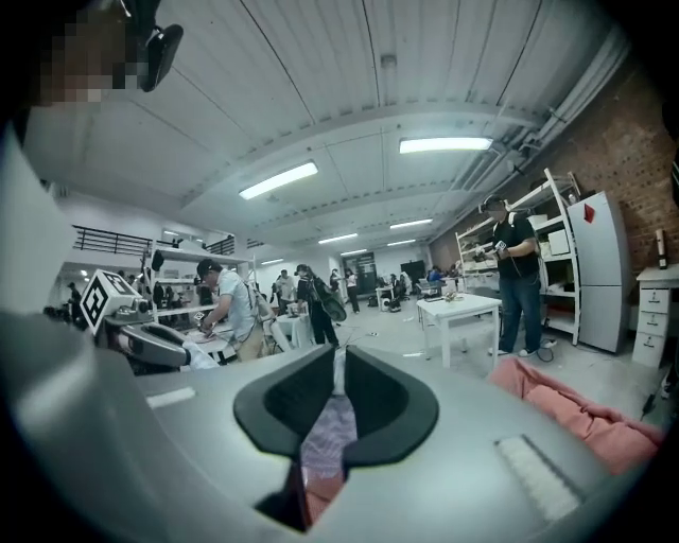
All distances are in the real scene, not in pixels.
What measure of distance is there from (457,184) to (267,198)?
3.54 metres

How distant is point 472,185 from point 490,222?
0.79m

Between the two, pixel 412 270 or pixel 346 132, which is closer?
pixel 346 132

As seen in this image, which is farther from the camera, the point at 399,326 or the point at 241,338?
the point at 399,326

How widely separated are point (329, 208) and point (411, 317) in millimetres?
3286

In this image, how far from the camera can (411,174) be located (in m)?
2.56

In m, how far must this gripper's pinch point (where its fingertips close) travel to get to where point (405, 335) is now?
3.08

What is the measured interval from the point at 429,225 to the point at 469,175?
2.37 metres

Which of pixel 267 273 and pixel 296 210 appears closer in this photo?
pixel 296 210

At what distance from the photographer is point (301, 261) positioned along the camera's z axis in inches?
184.86

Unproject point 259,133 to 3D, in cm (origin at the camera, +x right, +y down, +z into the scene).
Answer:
(-94.0, -149.6, 134.6)

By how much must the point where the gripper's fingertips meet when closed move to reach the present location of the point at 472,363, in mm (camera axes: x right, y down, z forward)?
(1465, 1035, 1255)

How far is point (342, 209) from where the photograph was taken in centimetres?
340.0

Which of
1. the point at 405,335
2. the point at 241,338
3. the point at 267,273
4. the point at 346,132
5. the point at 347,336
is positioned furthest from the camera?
the point at 267,273

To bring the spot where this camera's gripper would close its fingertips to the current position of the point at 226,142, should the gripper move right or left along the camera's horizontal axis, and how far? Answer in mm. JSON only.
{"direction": "left", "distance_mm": 1348}

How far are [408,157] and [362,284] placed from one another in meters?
3.86

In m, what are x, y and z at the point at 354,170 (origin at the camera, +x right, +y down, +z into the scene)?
(0.177, -1.573, 2.354)

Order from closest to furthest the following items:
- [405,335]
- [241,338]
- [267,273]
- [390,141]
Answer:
1. [241,338]
2. [390,141]
3. [405,335]
4. [267,273]

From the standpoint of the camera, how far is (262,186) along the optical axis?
184.7 cm

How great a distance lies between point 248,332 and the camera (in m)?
1.25

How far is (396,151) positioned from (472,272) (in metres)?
3.14

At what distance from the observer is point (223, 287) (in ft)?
3.68

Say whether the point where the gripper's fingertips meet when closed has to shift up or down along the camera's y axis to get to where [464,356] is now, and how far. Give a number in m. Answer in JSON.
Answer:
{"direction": "down", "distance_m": 1.048}

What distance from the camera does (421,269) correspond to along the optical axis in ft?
16.95

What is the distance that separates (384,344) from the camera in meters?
2.53

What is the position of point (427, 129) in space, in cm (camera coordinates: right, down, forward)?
(105.8, -175.5, 152.7)

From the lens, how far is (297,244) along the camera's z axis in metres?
4.68
